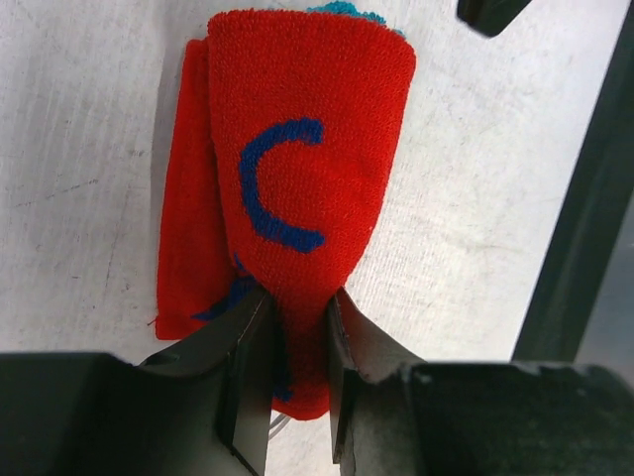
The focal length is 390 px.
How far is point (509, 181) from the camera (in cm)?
26.7
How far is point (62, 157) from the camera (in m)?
0.12
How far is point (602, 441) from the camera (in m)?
0.03
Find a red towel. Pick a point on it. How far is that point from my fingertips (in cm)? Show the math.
Where the fingertips would meet: pixel (301, 287), depth ~ 14.9 cm
Red towel: pixel (298, 93), depth ~ 11.4 cm
Ahead = object depth - fingertip depth = 11.4 - 14.9 = -3.5 cm
Right of the fingertips ~ 0.0 cm
Down from the fingertips ~ -6.1 cm
Straight-line distance = sqrt(ahead**2 + right**2 + down**2) = sqrt((-3.5)**2 + 0.0**2 + (-6.1)**2) = 7.0 cm
